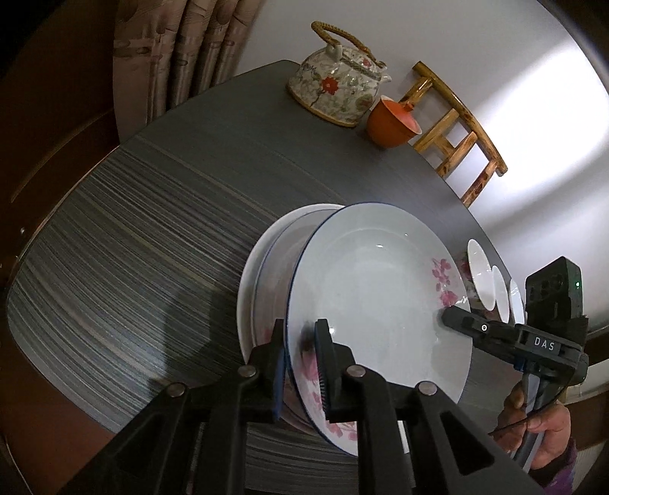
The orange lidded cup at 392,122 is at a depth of 0.277 m.
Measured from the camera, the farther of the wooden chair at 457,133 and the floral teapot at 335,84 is the wooden chair.
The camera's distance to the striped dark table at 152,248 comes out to 0.138 m.
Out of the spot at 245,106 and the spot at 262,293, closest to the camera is the spot at 262,293.
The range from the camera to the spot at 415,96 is 0.410 m.
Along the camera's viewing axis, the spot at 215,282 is 0.152 m out.
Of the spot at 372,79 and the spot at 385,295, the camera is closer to the spot at 385,295.
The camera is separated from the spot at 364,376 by 0.068 m.
